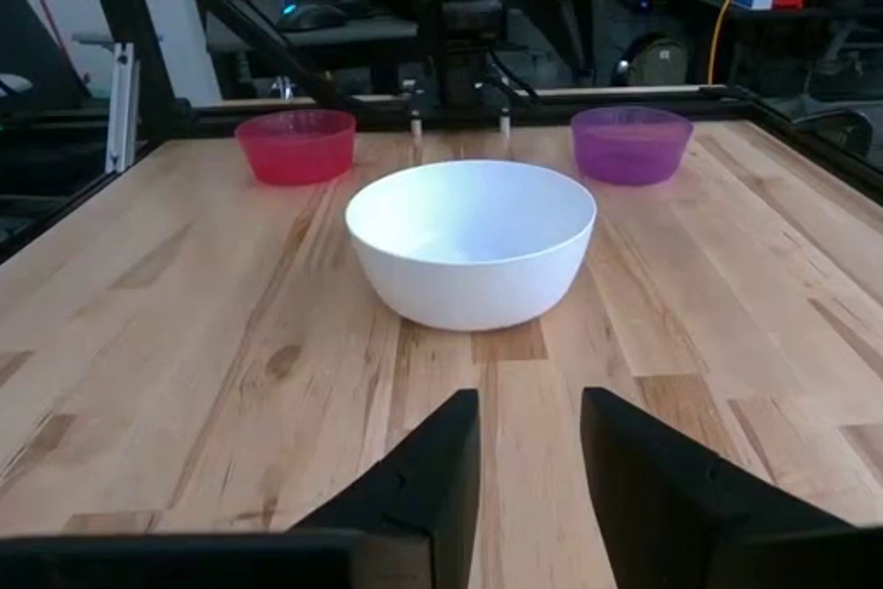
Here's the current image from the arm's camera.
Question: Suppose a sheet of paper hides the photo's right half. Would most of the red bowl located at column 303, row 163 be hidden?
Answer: no

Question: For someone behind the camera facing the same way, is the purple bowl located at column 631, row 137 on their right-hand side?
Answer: yes

